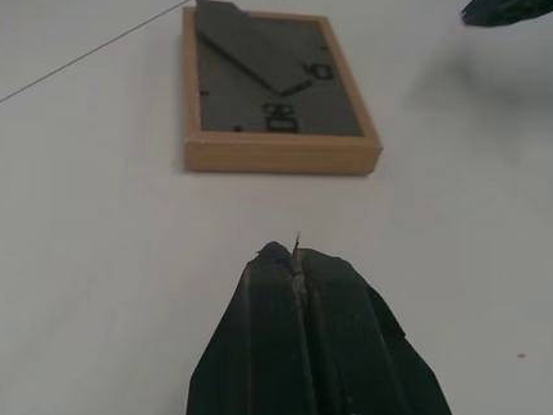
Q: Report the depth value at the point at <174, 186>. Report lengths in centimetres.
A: 27.9 centimetres
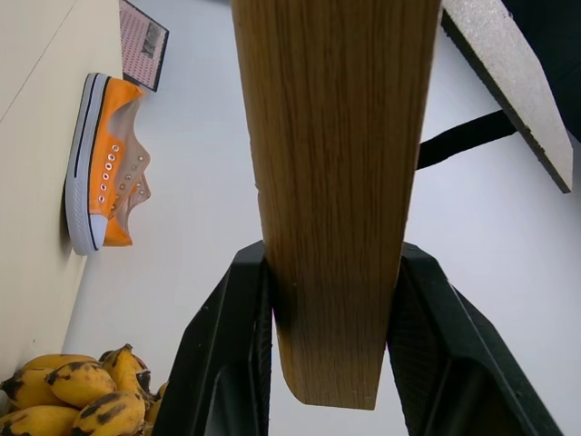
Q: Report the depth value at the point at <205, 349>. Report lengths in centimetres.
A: 6.0 centimetres
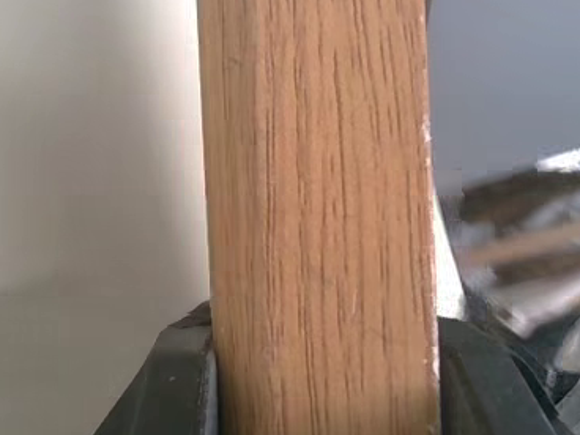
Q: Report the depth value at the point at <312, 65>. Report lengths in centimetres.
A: 7.5 centimetres
